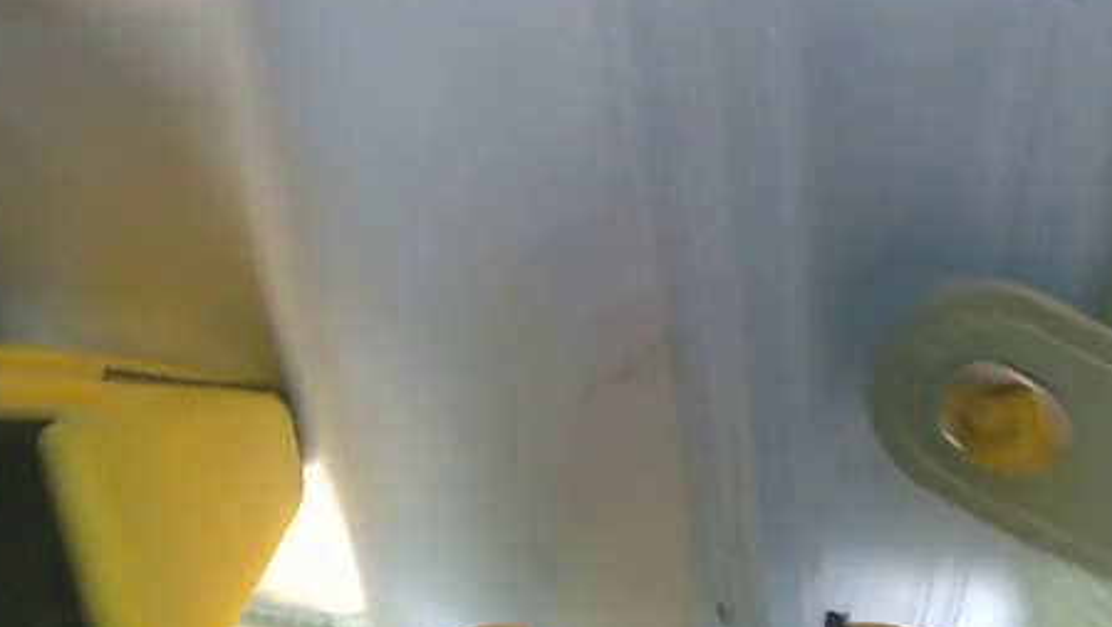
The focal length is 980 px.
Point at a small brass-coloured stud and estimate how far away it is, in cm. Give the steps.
Pixel: (994, 417)
Edges: (942, 395), (1063, 447)
Size in the image = sqrt((1063 - 942)^2 + (447 - 395)^2) = 132 px
True size ≈ 1.2 cm
Depth = focal length * true size / size in the image = 980 * 1.2 / 132 = 8.9 cm
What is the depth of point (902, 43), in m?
0.09
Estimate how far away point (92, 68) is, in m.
0.12
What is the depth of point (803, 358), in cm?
9.8
